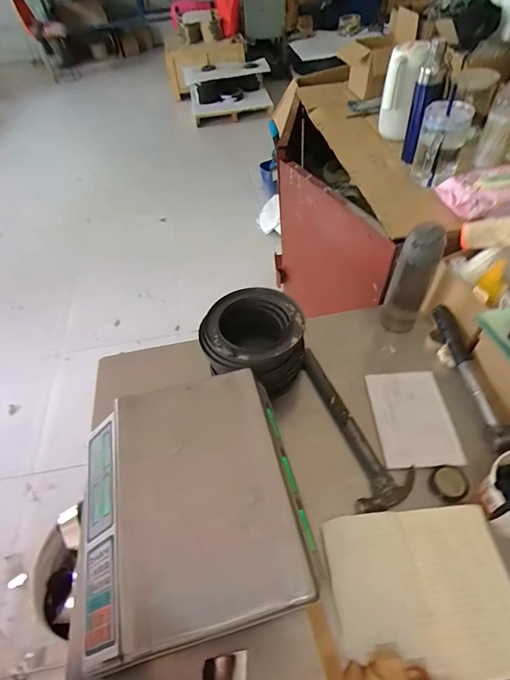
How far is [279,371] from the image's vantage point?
67.7cm

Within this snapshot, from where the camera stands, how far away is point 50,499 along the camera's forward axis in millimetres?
1370

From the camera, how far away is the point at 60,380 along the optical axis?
75.81 inches

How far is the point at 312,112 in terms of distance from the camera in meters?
1.228

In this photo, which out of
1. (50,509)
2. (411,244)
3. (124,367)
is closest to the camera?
(411,244)

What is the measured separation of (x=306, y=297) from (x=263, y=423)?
0.896 m

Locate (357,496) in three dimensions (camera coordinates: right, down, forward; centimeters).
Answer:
(16.5, 25.1, 58.3)

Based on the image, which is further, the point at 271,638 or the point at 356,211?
the point at 356,211

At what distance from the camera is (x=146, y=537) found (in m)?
0.462

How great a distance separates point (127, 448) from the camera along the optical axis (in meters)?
0.533

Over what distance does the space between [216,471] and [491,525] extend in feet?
1.376

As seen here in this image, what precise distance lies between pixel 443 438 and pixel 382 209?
2.109ft

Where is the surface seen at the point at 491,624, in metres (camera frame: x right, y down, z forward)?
(0.313, 0.376, 0.481)

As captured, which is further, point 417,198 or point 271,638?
point 417,198

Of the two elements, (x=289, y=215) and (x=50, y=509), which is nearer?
(x=289, y=215)

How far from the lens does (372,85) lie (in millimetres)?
1223

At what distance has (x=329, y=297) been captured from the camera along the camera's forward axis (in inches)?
51.40

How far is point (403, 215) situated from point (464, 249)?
9.89 inches

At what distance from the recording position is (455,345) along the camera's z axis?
0.706 meters

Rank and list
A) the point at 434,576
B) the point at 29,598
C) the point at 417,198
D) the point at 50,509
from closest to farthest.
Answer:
the point at 434,576 < the point at 417,198 < the point at 29,598 < the point at 50,509

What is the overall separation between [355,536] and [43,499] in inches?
50.77

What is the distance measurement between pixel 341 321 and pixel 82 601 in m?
0.847

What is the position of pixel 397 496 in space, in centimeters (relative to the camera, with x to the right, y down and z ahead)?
(22.4, 24.6, 57.0)
